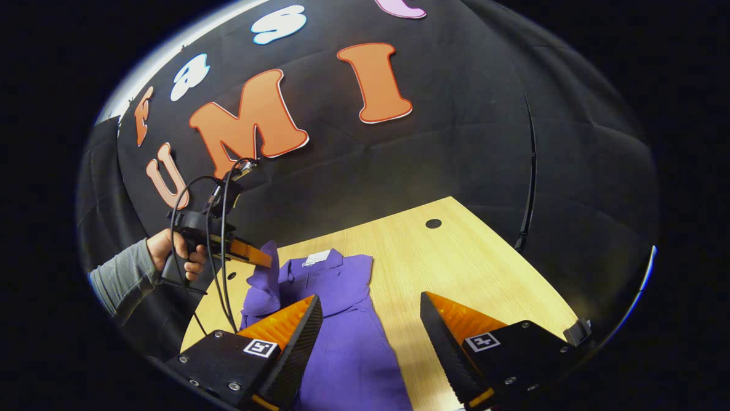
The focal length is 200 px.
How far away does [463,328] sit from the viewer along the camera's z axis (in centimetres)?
8.0

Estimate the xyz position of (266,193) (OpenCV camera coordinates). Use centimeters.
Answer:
(-32.7, -5.0, 60.7)

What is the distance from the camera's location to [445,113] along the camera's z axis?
537mm

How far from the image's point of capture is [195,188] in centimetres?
52.8

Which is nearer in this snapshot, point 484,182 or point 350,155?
point 350,155

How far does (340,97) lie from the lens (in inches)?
18.30

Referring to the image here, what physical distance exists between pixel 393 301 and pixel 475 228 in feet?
1.157

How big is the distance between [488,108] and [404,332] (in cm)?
78.7

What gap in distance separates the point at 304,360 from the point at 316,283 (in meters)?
0.469

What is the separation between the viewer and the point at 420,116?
537 mm

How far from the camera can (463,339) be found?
7.0 cm

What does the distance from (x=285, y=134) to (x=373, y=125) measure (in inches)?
9.86

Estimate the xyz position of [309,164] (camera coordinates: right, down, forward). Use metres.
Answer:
(-0.166, -0.141, 0.576)

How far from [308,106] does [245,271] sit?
727 millimetres

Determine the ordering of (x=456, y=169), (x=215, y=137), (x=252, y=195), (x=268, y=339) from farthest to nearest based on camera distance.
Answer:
1. (x=456, y=169)
2. (x=252, y=195)
3. (x=215, y=137)
4. (x=268, y=339)

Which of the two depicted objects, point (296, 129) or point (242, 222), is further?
point (242, 222)

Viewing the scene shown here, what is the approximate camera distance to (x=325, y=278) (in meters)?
0.520

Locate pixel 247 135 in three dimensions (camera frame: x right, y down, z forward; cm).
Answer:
(-33.7, -23.5, 47.0)

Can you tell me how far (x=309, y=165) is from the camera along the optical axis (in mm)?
578

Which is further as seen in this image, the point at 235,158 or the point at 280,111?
the point at 235,158

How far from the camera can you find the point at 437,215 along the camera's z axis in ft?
2.236

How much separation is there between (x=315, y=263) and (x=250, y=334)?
551 mm

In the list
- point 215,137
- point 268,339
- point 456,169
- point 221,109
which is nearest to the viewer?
point 268,339
